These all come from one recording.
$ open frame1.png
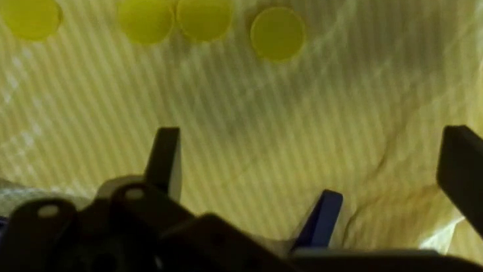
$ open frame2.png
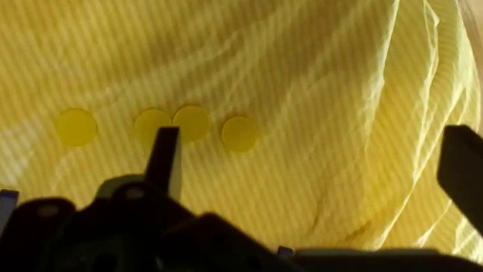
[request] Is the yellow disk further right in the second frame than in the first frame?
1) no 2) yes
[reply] 1) no
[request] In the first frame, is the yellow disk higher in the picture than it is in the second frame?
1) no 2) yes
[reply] 2) yes
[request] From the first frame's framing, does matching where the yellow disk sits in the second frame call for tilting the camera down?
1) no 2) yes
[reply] 1) no
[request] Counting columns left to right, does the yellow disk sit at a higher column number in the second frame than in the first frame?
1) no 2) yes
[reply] 1) no
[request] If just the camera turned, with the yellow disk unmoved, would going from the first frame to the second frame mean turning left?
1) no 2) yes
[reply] 1) no
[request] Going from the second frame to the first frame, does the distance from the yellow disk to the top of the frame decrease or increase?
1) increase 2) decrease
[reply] 2) decrease
